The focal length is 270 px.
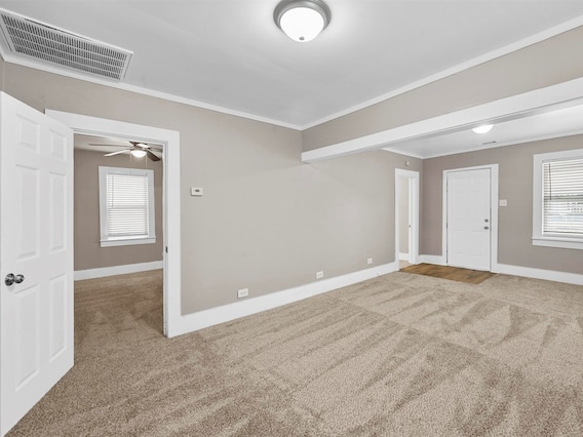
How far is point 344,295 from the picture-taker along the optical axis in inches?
164

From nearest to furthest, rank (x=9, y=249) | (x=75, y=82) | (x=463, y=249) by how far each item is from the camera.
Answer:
(x=9, y=249)
(x=75, y=82)
(x=463, y=249)

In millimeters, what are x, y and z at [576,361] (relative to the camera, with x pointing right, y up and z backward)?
(2453, -1232, -2233)

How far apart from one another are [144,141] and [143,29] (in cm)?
117

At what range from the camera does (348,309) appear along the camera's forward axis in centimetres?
361

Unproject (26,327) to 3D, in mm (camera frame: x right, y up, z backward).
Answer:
(-1781, -737, -1927)

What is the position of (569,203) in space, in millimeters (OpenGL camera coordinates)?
(4798, 256, -4487)

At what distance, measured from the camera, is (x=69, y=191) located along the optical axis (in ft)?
7.92

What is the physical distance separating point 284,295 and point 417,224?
4054 millimetres

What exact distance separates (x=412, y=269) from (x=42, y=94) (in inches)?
242

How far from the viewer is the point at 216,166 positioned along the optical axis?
333cm

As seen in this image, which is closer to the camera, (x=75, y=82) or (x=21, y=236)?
(x=21, y=236)

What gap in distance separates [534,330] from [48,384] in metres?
4.48

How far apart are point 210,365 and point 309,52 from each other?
276cm

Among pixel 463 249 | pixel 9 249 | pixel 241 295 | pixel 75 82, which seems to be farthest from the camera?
pixel 463 249

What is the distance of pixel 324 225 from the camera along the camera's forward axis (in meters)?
4.44

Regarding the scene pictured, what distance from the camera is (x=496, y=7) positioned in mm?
1669

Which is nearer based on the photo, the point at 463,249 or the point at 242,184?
the point at 242,184

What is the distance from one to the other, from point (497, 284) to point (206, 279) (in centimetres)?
470

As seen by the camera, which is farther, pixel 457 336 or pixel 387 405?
pixel 457 336

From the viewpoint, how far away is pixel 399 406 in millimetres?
1819

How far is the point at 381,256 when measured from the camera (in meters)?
5.35

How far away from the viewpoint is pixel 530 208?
16.0 ft
